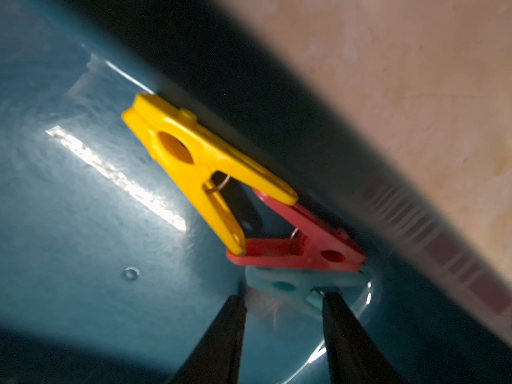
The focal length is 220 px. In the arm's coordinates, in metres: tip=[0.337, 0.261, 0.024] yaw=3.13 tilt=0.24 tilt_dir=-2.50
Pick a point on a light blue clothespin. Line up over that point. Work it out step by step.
Light blue clothespin: at (290, 285)
Spot straight below the gripper: (278, 300)
Offset right in the image ≈ 0.006 m
Offset up in the image ≈ 0.008 m
Image right, in the arm's axes = (cos(yaw), sin(yaw)) = (cos(3.13), sin(3.13)) = (-1.000, 0.012)
Image up, in the arm's axes = (-sin(yaw), cos(yaw)) = (-0.012, -1.000)
Move = offset right * image right + offset up * image up = 0.006 * (-1.000, 0.012) + 0.008 * (-0.012, -1.000) = (-0.006, -0.008) m
Goal = tip + move = (0.337, 0.261) + (-0.006, -0.008) = (0.331, 0.253) m
Length of the move = sqrt((-0.006)^2 + (-0.008)^2) = 0.010 m
Lined up to begin with (within 0.02 m)? 0.010 < 0.02, so yes
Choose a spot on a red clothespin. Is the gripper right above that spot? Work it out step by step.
Red clothespin: at (303, 245)
Spot straight below the gripper: (278, 300)
Offset right in the image ≈ 0.010 m
Offset up in the image ≈ 0.029 m
Image right, in the arm's axes = (cos(yaw), sin(yaw)) = (cos(3.13), sin(3.13)) = (-1.000, 0.012)
Image up, in the arm's axes = (-sin(yaw), cos(yaw)) = (-0.012, -1.000)
Move = offset right * image right + offset up * image up = 0.010 * (-1.000, 0.012) + 0.029 * (-0.012, -1.000) = (-0.010, -0.029) m
Goal = tip + move = (0.337, 0.261) + (-0.010, -0.029) = (0.327, 0.232) m
Length of the move = sqrt((-0.010)^2 + (-0.029)^2) = 0.031 m
Lined up (within 0.02 m)? 0.031 >= 0.02, so no
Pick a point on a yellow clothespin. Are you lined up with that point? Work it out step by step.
Yellow clothespin: at (201, 165)
Spot straight below the gripper: (278, 300)
Offset right in the image ≈ -0.026 m
Offset up in the image ≈ 0.064 m
Image right, in the arm's axes = (cos(yaw), sin(yaw)) = (cos(3.13), sin(3.13)) = (-1.000, 0.012)
Image up, in the arm's axes = (-sin(yaw), cos(yaw)) = (-0.012, -1.000)
Move = offset right * image right + offset up * image up = -0.026 * (-1.000, 0.012) + 0.064 * (-0.012, -1.000) = (0.025, -0.064) m
Goal = tip + move = (0.337, 0.261) + (0.025, -0.064) = (0.362, 0.197) m
Length of the move = sqrt(0.025^2 + (-0.064)^2) = 0.069 m
Lined up (within 0.02 m)? 0.069 >= 0.02, so no
